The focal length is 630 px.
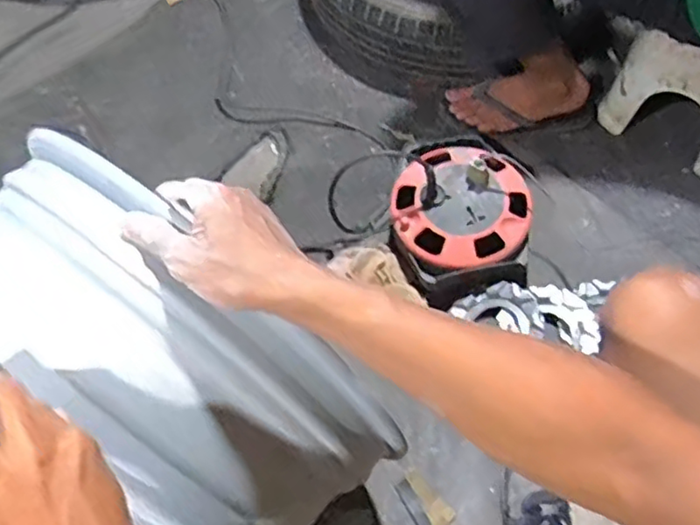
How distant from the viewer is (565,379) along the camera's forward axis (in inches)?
14.01

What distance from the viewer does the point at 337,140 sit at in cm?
102.1

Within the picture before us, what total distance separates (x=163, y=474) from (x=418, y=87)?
2.555 feet

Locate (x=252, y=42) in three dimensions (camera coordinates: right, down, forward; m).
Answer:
(-0.161, -0.388, 1.122)

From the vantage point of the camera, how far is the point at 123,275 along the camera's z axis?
470 millimetres

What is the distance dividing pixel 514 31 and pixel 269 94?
458 mm

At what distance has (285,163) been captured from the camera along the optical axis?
1.008m

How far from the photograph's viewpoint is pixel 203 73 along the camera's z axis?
1.107 metres

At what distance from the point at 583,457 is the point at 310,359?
21.5 cm

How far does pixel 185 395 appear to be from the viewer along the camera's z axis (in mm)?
469

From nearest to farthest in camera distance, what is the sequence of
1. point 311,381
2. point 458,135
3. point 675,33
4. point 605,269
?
point 311,381, point 675,33, point 605,269, point 458,135

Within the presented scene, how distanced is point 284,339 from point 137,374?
97mm

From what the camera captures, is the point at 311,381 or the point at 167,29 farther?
the point at 167,29

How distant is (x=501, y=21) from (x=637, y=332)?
18.57 inches

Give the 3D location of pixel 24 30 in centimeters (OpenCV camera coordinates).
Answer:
(-53.7, -40.0, 116.2)

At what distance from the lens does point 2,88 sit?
1.113 m

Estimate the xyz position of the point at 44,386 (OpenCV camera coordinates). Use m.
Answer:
(-0.191, 0.078, 0.458)

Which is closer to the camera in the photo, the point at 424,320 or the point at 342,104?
the point at 424,320

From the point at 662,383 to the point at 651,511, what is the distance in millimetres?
140

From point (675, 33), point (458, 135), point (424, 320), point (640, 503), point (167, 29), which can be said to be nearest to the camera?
point (640, 503)

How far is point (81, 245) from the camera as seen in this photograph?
1.575 feet

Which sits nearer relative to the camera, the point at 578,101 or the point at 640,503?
the point at 640,503

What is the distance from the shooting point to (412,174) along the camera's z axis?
91.1cm
